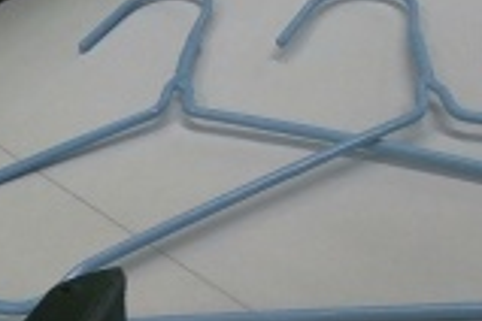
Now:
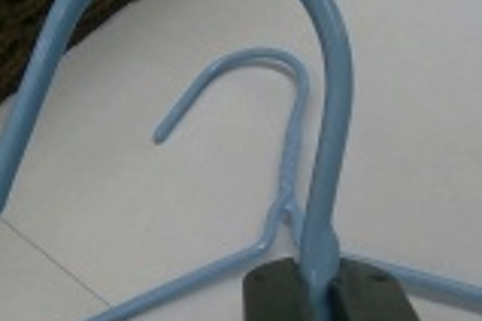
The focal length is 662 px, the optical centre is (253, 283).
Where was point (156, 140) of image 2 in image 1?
[81, 50]
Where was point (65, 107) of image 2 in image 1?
[8, 31]
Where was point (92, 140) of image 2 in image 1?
[27, 52]
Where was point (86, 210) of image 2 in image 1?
[15, 99]
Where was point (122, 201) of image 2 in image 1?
[47, 91]
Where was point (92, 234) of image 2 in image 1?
[17, 115]
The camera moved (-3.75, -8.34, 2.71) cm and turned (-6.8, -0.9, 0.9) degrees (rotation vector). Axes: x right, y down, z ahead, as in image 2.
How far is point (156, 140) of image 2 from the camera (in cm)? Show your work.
In image 1: (81, 50)
Lens distortion: small
Corrected for the turn = (81, 50) rotated by (6.8, 0.9, -0.9) degrees = (79, -39)
Disparity in y = -39 - 140 = -179 px
Pixels from centre = -39 - 283 = -322 px
Depth = (focal length * move down - pixels from centre * move ahead) / disparity = (662 * (-8.34) - (-322) * 2.71) / (-179) = (-5521.08 - (-872.62)) / (-179) = -4648.46 / (-179) = 26.0 cm
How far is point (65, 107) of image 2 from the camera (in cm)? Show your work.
In image 1: (8, 31)
Lens distortion: small
Corrected for the turn = (8, 31) rotated by (6.8, 0.9, -0.9) degrees = (2, -58)
Disparity in y = -58 - 107 = -165 px
Pixels from centre = -58 - 283 = -341 px
Depth = (focal length * move down - pixels from centre * move ahead) / disparity = (662 * (-8.34) - (-341) * 2.71) / (-165) = (-5521.08 - (-924.11)) / (-165) = -4596.97 / (-165) = 27.9 cm
